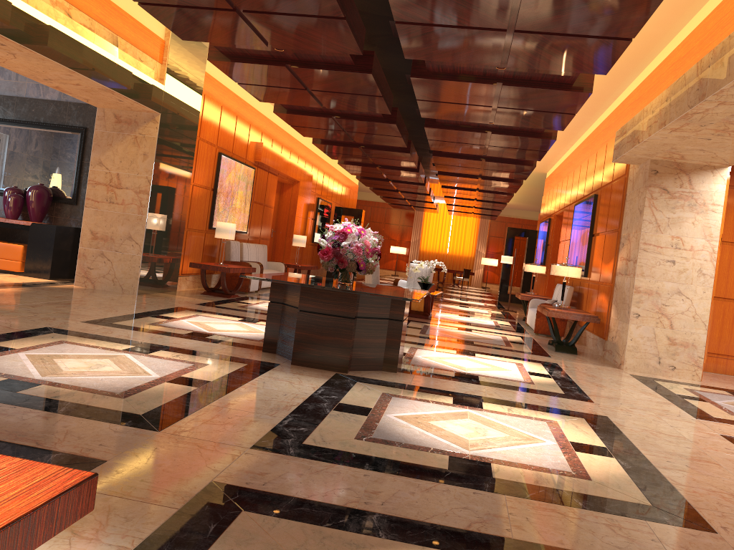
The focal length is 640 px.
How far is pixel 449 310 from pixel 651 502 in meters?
11.1

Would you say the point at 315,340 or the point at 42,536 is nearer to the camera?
the point at 42,536

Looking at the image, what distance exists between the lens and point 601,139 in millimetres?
11504

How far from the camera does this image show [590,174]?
1197cm

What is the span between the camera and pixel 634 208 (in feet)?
28.2

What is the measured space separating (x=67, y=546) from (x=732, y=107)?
19.0 feet

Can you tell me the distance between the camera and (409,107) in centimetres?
1313

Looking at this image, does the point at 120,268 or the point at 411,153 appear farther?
the point at 411,153

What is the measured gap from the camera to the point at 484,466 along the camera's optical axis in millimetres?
3507

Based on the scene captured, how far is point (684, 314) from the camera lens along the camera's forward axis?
805cm

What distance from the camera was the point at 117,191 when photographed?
957 centimetres

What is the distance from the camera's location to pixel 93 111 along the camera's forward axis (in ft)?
35.4

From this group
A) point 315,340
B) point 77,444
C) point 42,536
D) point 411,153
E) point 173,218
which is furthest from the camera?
point 411,153

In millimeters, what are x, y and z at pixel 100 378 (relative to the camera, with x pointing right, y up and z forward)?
(-1820, -882, 4341)

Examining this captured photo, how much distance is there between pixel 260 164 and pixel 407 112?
138 inches

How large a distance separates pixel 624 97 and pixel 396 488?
8878 millimetres

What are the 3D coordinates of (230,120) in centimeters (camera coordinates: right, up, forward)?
(-264, 250, 1230)

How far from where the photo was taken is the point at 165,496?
2.59 meters

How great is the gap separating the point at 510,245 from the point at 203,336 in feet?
52.4

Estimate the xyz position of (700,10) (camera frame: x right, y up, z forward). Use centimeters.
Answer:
(364, 261, 693)

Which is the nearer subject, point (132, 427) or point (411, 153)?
point (132, 427)

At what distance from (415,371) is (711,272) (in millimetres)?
4392

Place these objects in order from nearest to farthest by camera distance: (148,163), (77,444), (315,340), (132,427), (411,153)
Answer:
(77,444) < (132,427) < (315,340) < (148,163) < (411,153)
